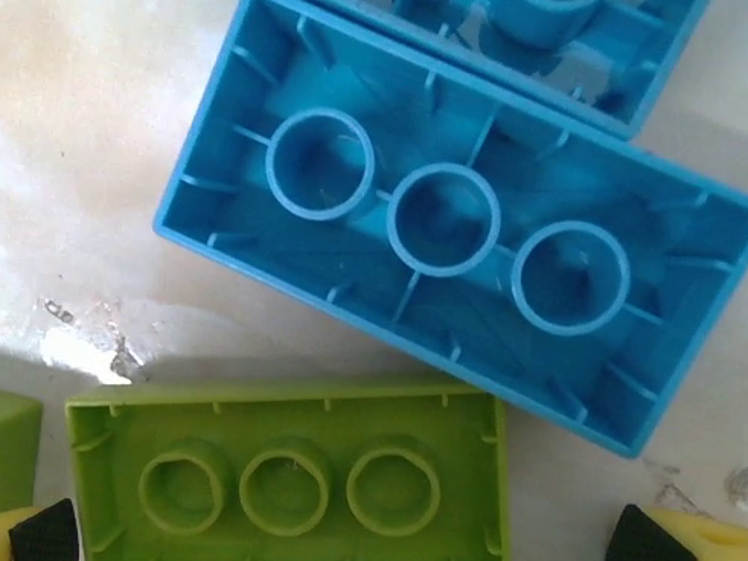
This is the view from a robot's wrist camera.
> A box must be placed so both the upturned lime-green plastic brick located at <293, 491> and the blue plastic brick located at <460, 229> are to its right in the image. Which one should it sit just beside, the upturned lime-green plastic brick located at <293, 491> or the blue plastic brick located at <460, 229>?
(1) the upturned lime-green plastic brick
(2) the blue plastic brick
1
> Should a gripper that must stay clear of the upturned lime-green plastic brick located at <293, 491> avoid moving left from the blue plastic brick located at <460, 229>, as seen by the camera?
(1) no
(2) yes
2
